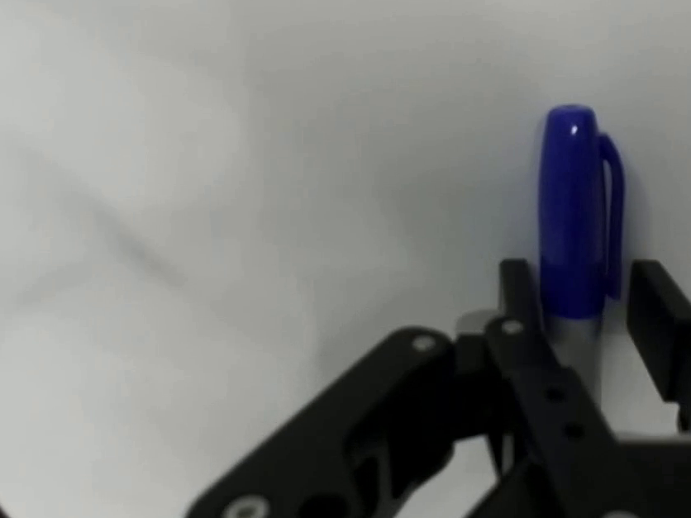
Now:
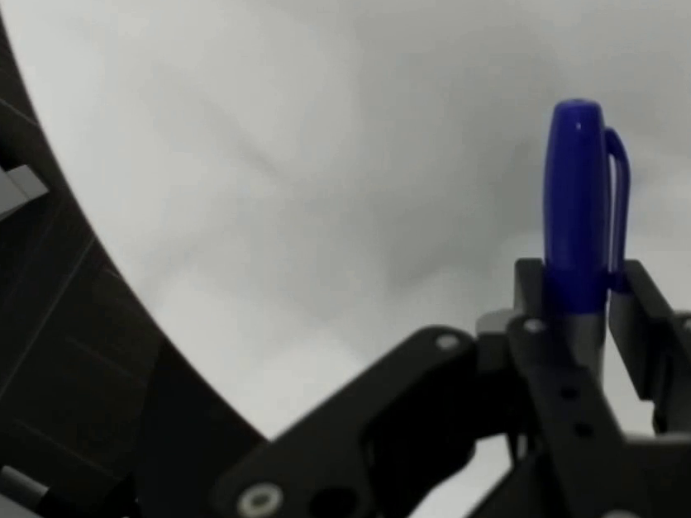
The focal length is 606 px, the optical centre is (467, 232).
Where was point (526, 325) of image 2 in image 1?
on the gripper
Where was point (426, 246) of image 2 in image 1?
hidden
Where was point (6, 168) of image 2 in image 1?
out of view
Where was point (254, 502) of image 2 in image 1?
on the gripper
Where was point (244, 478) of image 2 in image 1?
on the gripper
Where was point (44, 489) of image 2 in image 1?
out of view
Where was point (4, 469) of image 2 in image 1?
out of view
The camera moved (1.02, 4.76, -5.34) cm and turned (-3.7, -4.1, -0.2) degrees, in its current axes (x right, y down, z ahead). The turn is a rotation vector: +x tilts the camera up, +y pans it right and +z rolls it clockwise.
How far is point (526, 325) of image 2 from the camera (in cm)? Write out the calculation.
Same point in image 1: it moves with the camera, so can't triangulate
Depth ≈ 12.7 cm
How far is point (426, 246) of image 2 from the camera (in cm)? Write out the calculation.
Same point in image 1: hidden, so can't triangulate
Depth ≈ 25.1 cm
